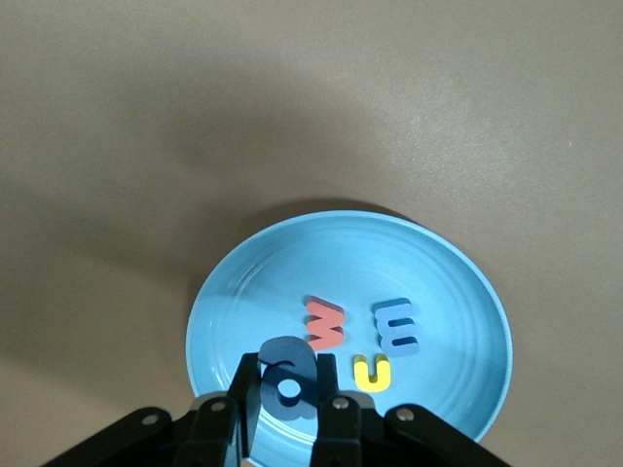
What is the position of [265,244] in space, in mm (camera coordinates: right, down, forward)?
(-28, 6, 218)

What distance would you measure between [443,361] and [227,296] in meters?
0.145

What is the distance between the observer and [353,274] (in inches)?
9.15

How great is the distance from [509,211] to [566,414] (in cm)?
15.1

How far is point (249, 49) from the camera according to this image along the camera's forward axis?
0.205 metres

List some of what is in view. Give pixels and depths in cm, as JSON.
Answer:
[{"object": "blue plate", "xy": [292, 281], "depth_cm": 23.6}]

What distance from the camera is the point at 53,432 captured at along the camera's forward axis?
11.40 inches

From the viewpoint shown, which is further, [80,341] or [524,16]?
[80,341]

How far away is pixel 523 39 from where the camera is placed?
195 millimetres

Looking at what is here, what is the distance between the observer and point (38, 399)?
0.924 ft

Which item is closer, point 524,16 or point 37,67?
point 524,16

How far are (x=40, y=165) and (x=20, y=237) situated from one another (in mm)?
53

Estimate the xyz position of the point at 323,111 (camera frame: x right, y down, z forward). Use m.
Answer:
(0.006, -0.070, 0.211)

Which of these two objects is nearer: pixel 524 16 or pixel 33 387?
pixel 524 16

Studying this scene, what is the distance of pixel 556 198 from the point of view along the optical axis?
215 mm

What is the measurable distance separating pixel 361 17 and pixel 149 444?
20.9cm

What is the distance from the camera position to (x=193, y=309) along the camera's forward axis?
22.2cm

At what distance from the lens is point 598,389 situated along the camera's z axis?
0.808ft
